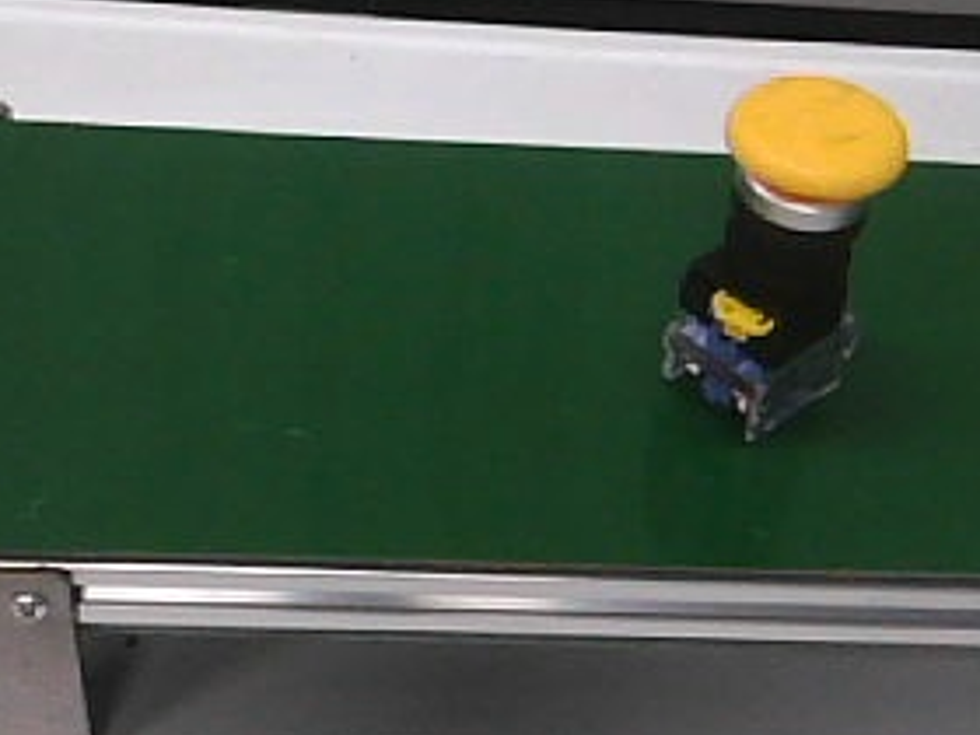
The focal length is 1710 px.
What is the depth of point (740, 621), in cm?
37.3
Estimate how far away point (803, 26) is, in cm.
63.7
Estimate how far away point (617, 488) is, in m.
0.379
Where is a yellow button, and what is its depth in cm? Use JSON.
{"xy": [813, 134], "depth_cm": 35.4}
